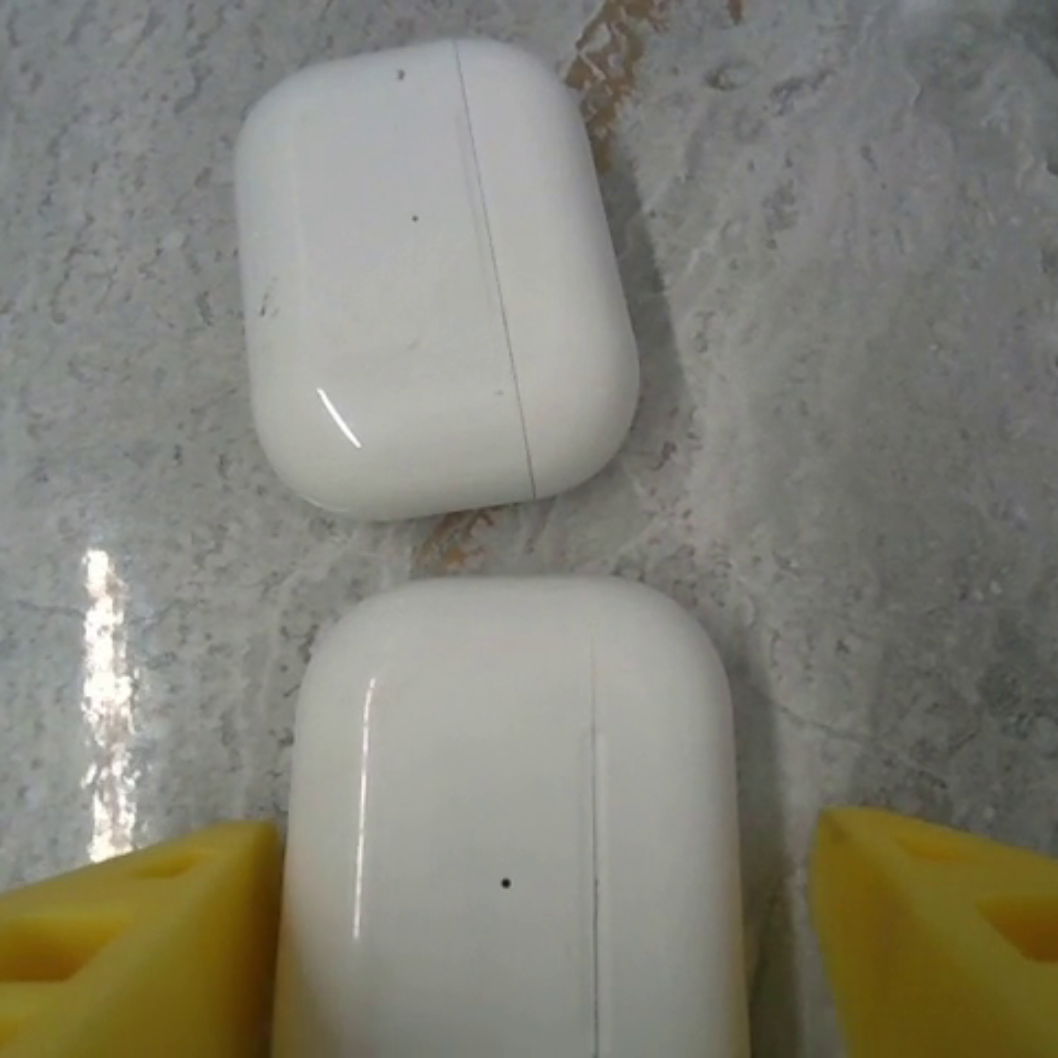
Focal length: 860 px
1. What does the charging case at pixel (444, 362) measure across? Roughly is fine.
Roughly 0.04 meters.
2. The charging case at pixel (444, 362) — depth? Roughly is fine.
Roughly 0.09 meters.
